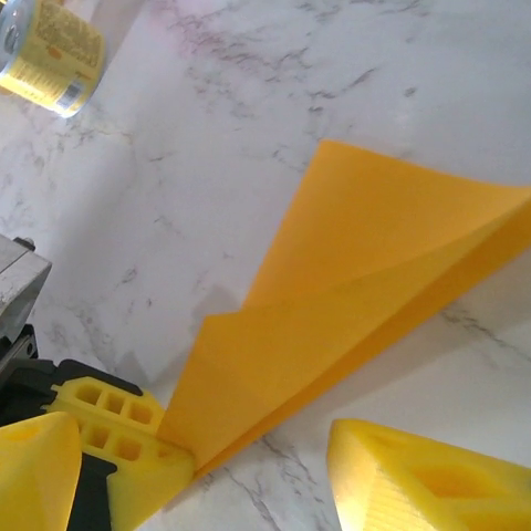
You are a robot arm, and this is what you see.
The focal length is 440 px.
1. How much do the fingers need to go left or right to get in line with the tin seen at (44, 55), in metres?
0.115 metres left to line up with the tin seen at (44, 55).
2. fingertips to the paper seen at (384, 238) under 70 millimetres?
no
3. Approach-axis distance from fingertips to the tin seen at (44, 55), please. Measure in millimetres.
About 268 millimetres.
